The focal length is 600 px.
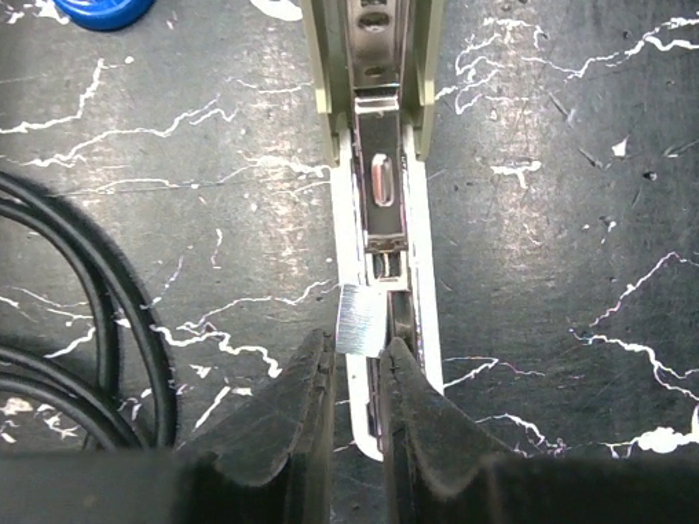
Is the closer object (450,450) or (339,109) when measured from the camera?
(450,450)

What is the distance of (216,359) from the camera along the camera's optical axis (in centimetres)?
19.8

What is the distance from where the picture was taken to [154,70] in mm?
200

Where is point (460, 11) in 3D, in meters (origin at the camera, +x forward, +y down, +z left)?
(0.196, -0.083, -0.037)

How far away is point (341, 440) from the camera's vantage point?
0.642 feet

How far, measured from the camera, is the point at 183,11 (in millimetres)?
200

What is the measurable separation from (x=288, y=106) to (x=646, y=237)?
0.413 feet

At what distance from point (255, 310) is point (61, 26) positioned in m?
0.12

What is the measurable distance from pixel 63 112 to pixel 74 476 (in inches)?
7.73

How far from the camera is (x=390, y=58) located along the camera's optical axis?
136mm

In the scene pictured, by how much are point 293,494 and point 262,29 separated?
172 millimetres

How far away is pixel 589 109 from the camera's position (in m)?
0.19

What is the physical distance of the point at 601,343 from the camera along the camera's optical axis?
7.59 inches

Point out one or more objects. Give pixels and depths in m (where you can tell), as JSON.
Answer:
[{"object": "black cable", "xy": [106, 330]}, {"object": "short silvery staple strip", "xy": [361, 319], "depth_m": 0.149}]

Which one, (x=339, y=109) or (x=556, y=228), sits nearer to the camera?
(x=339, y=109)

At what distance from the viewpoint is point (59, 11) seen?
202 mm

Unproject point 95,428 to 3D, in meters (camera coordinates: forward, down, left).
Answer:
(0.182, 0.051, 0.077)

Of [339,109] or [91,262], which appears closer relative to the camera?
[339,109]
